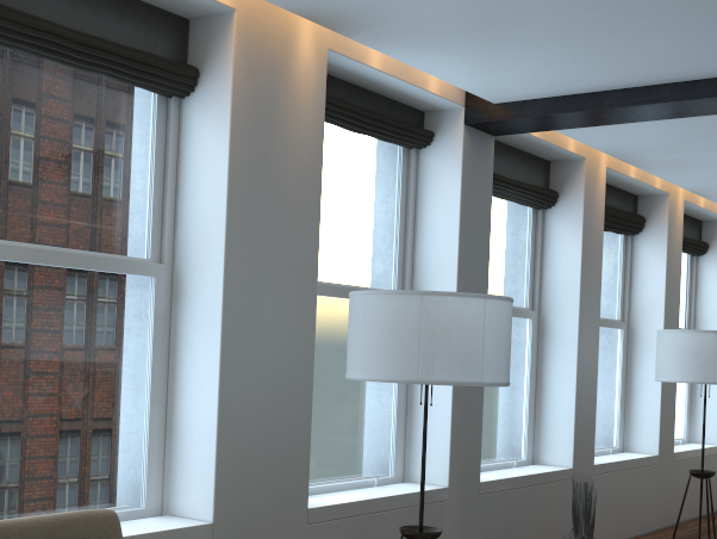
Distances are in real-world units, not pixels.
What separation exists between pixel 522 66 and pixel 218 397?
2.37 m

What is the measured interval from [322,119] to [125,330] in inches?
58.9

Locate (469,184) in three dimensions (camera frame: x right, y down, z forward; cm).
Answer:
(69, -52, 661)

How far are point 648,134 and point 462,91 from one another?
4.66ft

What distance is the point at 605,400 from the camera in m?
9.24

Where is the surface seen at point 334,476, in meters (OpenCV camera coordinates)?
(-0.14, 1.19, 5.99)

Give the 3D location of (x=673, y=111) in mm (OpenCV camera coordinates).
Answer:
(1760, -877, 6036)

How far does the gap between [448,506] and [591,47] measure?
9.25 feet

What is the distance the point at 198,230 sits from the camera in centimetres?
489

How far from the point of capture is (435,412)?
255 inches

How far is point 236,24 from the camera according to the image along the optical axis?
4868 mm

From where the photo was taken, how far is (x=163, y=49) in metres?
4.89

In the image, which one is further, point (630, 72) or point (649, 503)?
point (649, 503)

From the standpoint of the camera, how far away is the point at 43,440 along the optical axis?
14.2 ft

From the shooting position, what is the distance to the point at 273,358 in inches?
199

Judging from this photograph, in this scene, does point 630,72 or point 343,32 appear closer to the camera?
point 343,32

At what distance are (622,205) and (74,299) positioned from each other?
6.09 metres

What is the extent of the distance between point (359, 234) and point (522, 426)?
2479 mm

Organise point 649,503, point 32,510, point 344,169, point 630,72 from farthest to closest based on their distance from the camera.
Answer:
point 649,503 → point 344,169 → point 630,72 → point 32,510

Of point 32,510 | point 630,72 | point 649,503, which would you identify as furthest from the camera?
point 649,503

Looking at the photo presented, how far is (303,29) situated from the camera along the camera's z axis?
17.3 ft

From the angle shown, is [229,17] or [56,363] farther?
[229,17]

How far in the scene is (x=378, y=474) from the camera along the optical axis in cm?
636
